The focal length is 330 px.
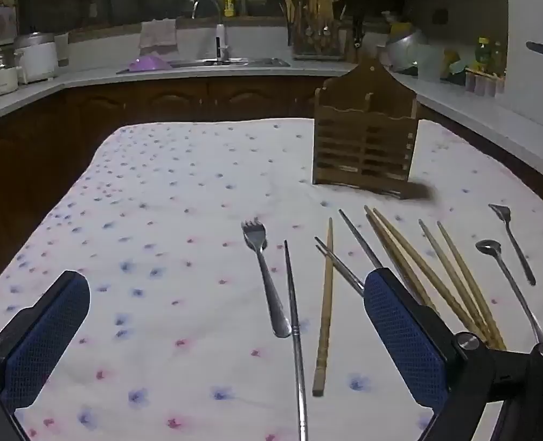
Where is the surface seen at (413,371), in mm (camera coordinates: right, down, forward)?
(39, 42, 78)

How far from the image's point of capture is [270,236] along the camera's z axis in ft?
1.216

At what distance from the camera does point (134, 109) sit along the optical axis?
4.414 ft

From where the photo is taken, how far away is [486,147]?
25.80 inches

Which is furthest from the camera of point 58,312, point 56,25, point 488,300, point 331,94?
point 56,25

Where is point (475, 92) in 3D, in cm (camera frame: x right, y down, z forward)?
(81.6, -45.5, 104.9)

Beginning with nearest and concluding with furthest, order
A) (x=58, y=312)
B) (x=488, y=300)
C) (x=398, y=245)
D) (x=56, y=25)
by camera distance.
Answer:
(x=58, y=312) → (x=488, y=300) → (x=398, y=245) → (x=56, y=25)

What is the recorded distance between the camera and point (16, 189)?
978 millimetres

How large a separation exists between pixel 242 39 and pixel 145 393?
74.47 inches

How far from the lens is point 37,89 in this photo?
3.685 ft

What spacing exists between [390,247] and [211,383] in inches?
9.33

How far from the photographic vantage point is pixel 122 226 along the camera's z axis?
0.368 m

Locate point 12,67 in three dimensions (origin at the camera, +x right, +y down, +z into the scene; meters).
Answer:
(-1.175, -0.674, 1.058)

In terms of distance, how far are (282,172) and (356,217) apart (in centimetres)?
15.5

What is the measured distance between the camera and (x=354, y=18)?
5.001 feet

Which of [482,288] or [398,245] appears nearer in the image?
[482,288]

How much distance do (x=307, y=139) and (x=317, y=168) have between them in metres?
0.183

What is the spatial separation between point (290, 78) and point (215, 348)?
1328mm

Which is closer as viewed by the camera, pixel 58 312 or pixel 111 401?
pixel 58 312

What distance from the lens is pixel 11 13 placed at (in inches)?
53.78

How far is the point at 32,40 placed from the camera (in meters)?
1.206

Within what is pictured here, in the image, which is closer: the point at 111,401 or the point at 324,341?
the point at 111,401

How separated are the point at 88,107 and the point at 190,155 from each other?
110.0cm
